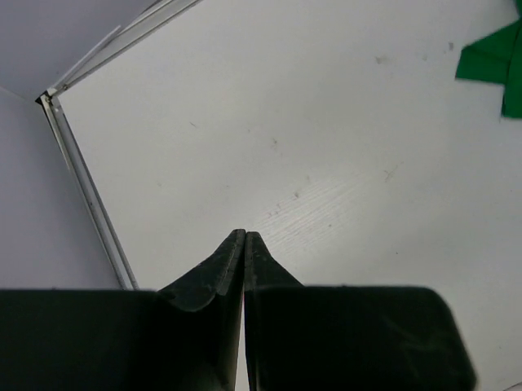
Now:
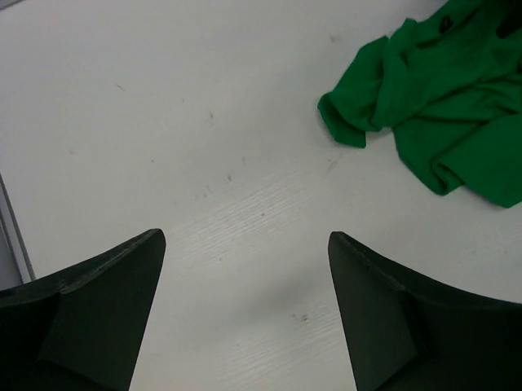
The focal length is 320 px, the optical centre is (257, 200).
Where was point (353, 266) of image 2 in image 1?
on the gripper
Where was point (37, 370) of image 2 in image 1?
on the gripper
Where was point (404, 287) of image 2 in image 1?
on the gripper
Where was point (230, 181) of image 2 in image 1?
[298, 198]
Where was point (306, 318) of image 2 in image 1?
hidden
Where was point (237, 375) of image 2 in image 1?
hidden
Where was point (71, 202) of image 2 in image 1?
[163, 227]
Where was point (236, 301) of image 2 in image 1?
hidden
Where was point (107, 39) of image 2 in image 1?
[178, 85]
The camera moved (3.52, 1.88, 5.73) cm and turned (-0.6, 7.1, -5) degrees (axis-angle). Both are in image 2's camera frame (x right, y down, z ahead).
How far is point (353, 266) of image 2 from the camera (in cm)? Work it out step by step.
In image 1: it moves with the camera, so can't triangulate
Depth by eye ≈ 11.4 cm
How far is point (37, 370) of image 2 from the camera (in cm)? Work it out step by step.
In image 1: it moves with the camera, so can't triangulate
Depth by eye ≈ 6.6 cm
